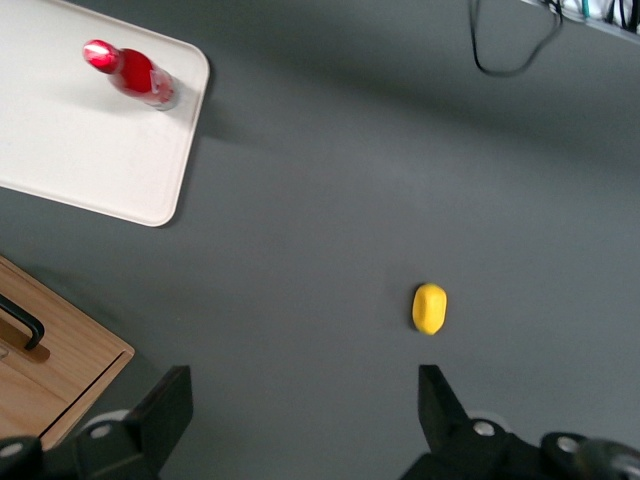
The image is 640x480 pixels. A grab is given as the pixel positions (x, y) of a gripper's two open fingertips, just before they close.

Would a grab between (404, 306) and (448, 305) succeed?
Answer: Yes

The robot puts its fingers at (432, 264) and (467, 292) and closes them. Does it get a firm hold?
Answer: No

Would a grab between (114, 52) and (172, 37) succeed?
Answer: No

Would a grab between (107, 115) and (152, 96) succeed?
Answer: No

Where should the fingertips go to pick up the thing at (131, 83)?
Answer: [[109, 88], [131, 47]]

